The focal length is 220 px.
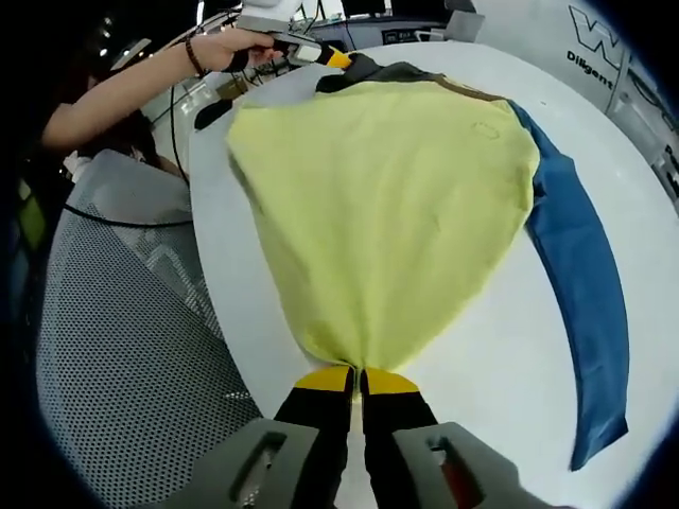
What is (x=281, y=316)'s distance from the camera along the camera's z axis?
0.141 meters

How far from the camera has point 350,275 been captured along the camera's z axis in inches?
5.58

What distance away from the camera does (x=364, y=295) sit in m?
0.135

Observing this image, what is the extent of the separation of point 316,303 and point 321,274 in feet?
0.066

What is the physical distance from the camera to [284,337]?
135 mm

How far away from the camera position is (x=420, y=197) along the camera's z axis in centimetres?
15.8

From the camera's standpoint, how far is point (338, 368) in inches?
4.04

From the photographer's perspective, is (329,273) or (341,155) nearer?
(329,273)

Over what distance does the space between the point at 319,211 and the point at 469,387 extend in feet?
0.526

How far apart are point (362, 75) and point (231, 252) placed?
28.6 cm

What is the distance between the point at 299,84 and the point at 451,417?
514 millimetres

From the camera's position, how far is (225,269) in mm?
164

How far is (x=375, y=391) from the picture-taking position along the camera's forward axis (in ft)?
0.276

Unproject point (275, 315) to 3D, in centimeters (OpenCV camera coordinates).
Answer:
(-5.2, 3.4, 14.2)

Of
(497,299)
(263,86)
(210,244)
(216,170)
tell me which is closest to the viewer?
(497,299)

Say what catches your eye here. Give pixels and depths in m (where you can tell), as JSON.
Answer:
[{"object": "grey mesh chair", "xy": [117, 350]}, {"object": "white round-edged table", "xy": [510, 361], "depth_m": 0.105}]

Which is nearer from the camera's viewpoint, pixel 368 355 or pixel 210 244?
pixel 368 355

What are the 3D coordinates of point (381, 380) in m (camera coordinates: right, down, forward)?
(0.013, 0.053, 0.093)
